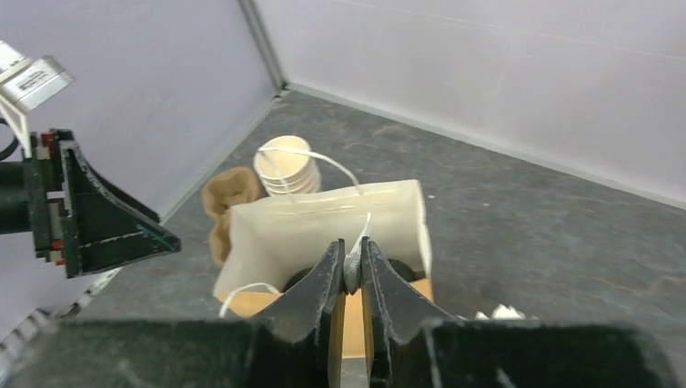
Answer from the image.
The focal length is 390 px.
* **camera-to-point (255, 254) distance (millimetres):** 465
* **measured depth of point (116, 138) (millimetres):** 769
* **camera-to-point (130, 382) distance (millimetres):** 31
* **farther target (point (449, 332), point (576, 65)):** point (576, 65)
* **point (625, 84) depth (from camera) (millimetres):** 554
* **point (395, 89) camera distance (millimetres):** 834
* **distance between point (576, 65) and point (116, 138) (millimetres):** 811
